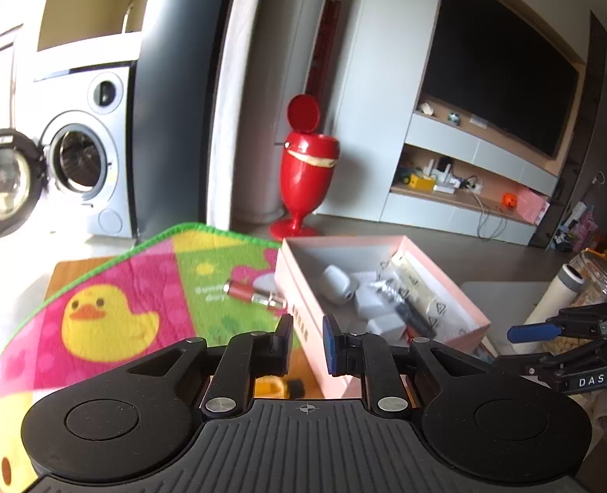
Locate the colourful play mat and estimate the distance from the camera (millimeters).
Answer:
(122, 289), 309 millimeters

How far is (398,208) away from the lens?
1864mm

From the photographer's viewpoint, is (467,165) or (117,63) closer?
(117,63)

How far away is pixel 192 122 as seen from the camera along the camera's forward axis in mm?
1023

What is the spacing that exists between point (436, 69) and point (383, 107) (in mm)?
476

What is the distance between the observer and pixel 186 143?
3.499ft

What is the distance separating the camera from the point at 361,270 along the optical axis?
1.387 feet

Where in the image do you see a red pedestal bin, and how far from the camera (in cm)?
(305, 168), 120.1 cm

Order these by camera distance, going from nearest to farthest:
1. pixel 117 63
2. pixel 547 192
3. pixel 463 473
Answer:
pixel 463 473, pixel 117 63, pixel 547 192

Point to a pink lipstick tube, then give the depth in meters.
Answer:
(253, 294), 0.335 meters

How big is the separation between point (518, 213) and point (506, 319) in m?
2.21

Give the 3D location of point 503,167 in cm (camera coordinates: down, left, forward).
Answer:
(-60.5, -151.6, 177.6)

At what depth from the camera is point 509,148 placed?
71.54 inches

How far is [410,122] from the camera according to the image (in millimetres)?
1556

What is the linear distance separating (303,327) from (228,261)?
16.2cm

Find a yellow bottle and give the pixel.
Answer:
(278,388)

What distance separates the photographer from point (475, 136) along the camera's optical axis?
163.8cm

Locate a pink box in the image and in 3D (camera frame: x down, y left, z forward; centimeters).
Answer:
(453,300), at (7.0, -19.4, 33.6)

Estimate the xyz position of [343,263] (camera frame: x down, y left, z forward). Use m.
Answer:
(0.024, -0.056, 0.404)

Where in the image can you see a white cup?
(554, 300)

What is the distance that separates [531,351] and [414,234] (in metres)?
1.45

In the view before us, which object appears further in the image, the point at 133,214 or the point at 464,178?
the point at 464,178

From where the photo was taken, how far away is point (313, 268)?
384 millimetres
